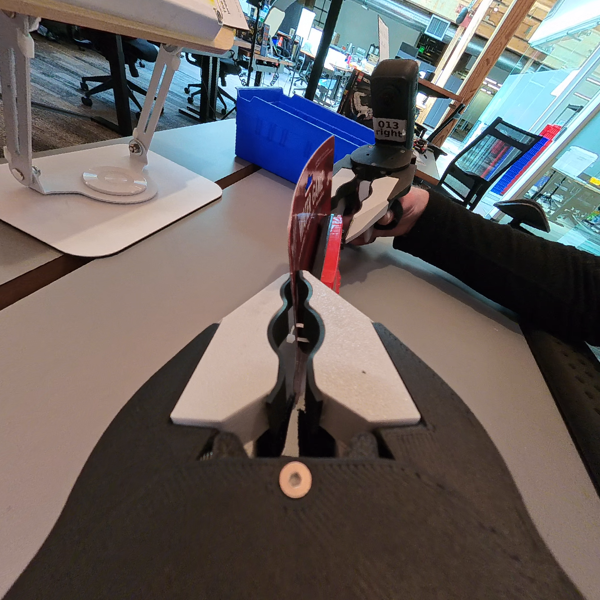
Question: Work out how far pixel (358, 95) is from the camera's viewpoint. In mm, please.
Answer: Pixel (358, 95) sits about 1612 mm away.

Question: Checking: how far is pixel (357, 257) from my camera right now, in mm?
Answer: 385 mm from the camera.

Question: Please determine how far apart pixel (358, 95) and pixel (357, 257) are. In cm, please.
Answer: Roughly 174.4 cm in a straight line.

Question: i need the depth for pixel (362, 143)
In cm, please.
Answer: It's roughly 58.1 cm from the lens.

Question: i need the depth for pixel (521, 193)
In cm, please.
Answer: 348.0 cm from the camera.

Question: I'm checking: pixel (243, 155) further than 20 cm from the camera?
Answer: Yes.

